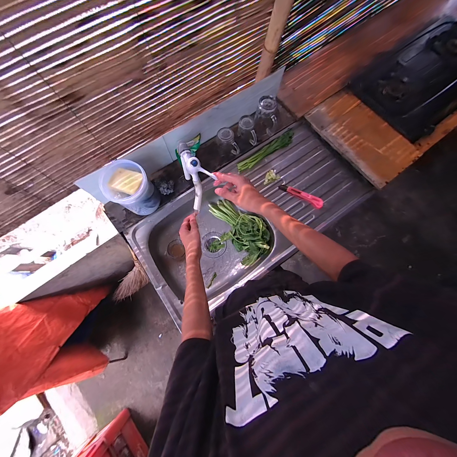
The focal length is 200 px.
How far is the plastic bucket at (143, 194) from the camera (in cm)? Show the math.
Opposite edges: (102, 172), (160, 201)
Physical size ≈ 21.8 cm
Size in pixels = √((160 - 102)² + (201 - 172)²) = 65 px
Distance = focal length · physical size / size in pixels = 200 · 21.8 / 65 = 67.1 cm
